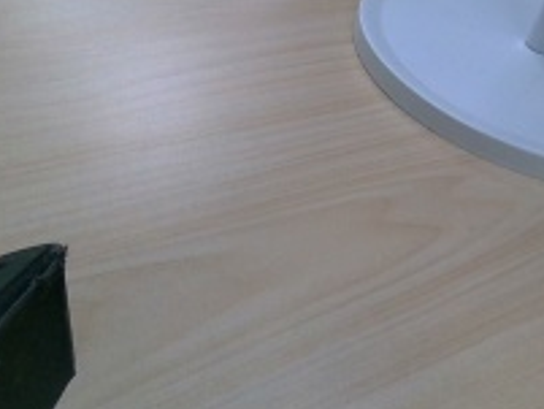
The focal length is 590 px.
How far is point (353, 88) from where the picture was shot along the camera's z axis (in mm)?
298

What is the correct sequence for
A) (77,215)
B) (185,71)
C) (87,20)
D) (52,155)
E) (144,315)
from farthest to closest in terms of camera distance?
(87,20) > (185,71) > (52,155) > (77,215) > (144,315)

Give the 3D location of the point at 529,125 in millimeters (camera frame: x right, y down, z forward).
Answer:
(120, -37, 275)

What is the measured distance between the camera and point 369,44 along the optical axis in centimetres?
30.7

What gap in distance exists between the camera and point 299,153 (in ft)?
0.844

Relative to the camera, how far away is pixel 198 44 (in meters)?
0.308

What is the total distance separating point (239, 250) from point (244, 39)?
0.483ft

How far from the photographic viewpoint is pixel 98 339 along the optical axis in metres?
0.182

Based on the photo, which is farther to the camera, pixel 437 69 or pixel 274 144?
pixel 437 69

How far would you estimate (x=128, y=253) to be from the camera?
8.20 inches

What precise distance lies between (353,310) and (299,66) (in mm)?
149

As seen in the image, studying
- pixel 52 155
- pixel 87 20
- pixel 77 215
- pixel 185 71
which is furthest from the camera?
pixel 87 20

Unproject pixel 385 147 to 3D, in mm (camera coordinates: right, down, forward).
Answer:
(52, -26, 268)

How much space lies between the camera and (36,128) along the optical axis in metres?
0.248

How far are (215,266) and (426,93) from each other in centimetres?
14.0

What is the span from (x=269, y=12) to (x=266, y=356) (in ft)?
0.729

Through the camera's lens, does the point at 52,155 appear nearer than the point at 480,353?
No

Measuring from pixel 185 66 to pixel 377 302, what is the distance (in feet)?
0.511

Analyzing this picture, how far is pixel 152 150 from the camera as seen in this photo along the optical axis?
0.248 m

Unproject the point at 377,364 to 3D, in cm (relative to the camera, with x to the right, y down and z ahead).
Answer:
(3.4, 5.2, 18.9)

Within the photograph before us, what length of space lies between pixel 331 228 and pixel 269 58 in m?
0.119

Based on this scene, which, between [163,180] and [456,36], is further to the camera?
[456,36]

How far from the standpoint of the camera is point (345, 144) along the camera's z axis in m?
0.265
